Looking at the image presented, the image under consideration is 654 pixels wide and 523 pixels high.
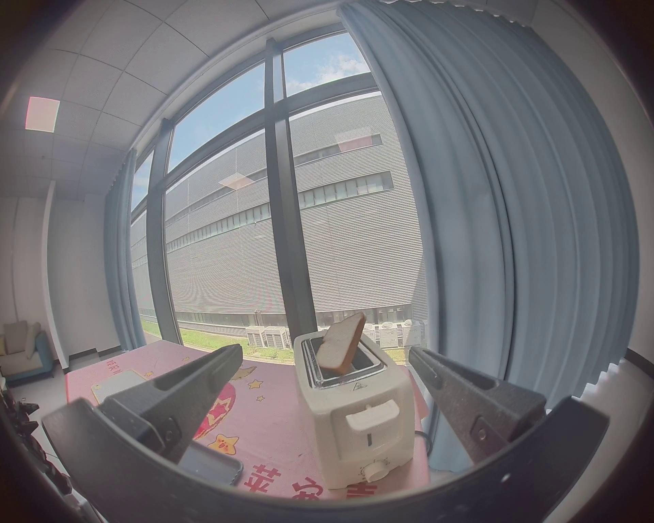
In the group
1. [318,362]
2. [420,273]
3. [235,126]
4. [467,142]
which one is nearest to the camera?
[318,362]

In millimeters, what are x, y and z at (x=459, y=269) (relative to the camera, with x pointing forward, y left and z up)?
(462, -409, -29)

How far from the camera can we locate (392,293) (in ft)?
2.535

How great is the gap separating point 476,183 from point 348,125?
0.687 metres

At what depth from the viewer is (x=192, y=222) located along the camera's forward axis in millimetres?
1160

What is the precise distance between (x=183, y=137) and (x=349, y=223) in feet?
6.364

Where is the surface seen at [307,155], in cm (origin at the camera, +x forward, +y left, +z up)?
(86.4, 10.0, 56.5)

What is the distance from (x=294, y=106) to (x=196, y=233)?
3.644 ft

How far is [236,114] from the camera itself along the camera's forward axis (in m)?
1.009

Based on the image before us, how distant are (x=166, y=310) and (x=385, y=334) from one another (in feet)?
5.987

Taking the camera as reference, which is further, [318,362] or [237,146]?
[237,146]

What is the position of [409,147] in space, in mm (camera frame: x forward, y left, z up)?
(519, -291, 395)

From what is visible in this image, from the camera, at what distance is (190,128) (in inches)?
47.65

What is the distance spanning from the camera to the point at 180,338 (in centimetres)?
131.2

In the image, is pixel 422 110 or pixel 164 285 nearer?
pixel 422 110

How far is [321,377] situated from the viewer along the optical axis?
0.642 ft

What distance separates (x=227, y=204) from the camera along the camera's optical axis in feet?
3.386

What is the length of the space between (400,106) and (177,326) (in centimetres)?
223.7

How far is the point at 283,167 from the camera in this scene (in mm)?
829

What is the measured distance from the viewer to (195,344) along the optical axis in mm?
1244

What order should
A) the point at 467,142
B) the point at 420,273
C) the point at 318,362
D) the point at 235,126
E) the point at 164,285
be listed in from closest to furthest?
the point at 318,362, the point at 467,142, the point at 420,273, the point at 235,126, the point at 164,285

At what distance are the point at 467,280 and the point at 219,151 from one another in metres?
1.593

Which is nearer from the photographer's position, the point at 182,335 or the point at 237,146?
the point at 237,146
